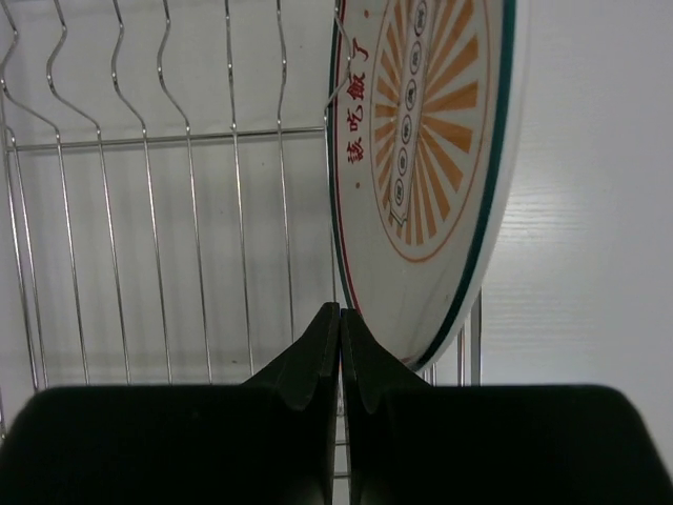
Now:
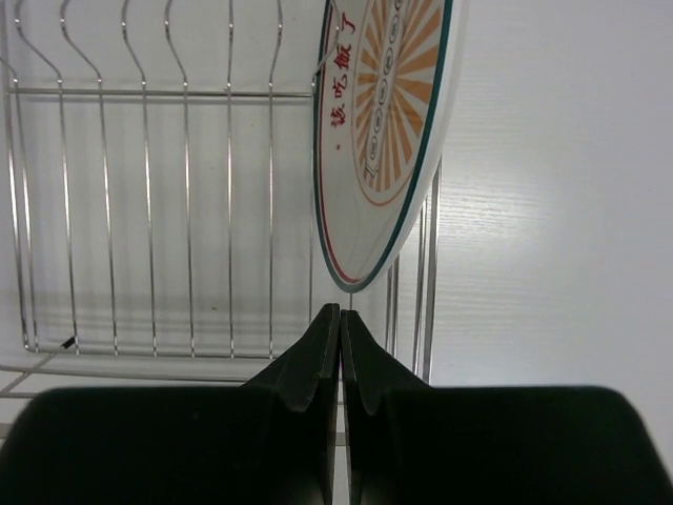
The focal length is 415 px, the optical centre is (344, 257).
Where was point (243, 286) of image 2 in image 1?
[262, 336]
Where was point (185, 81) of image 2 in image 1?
[187, 125]
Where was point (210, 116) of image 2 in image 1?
[217, 157]
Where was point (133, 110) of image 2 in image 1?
[135, 158]
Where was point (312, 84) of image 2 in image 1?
[324, 118]
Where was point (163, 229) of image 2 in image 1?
[174, 281]
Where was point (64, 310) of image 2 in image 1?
[76, 370]
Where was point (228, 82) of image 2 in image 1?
[233, 122]
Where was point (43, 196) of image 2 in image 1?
[48, 253]
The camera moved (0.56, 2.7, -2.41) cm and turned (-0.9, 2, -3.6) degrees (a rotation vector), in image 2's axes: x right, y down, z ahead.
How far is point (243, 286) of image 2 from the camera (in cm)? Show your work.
Same point in image 1: (262, 336)
Lens distortion: small
Without the rotation = (262, 336) rotated by (0.9, -2, 3.6) degrees = (242, 324)
Parallax in y = 324 - 286 = 38 px
Pixels from centre = 324 - 257 = 67 px
Depth = (focal length · move down - pixels from centre · move ahead) / parallax = (415 · 2.7 - 67 · (-2.41)) / 38 = (1120.5 - (-161.47)) / 38 = 1281.97 / 38 = 33.7 cm
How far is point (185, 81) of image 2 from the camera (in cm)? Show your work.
Same point in image 1: (187, 125)
Lens distortion: small
Without the rotation = (187, 125) rotated by (0.9, -2, 3.6) degrees = (178, 106)
Parallax in y = 106 - 81 = 25 px
Pixels from centre = 106 - 257 = -151 px
Depth = (focal length · move down - pixels from centre · move ahead) / parallax = (415 · 2.7 - (-151) · (-2.41)) / 25 = (1120.5 - 363.91) / 25 = 756.59 / 25 = 30.3 cm
